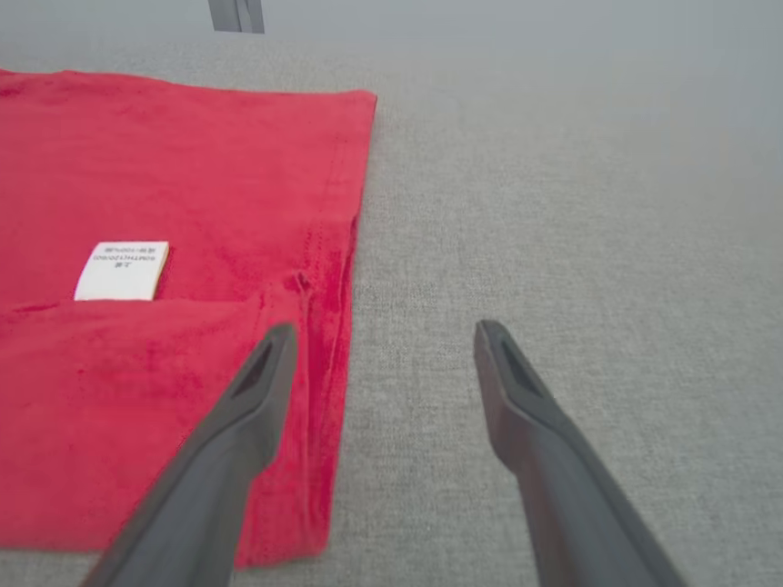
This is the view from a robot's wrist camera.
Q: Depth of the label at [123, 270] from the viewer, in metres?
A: about 0.161 m
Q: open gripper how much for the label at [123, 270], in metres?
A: about 0.028 m
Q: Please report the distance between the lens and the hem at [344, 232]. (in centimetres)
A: about 18.3 cm
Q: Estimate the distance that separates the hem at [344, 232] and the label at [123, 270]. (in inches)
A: about 3.2 in
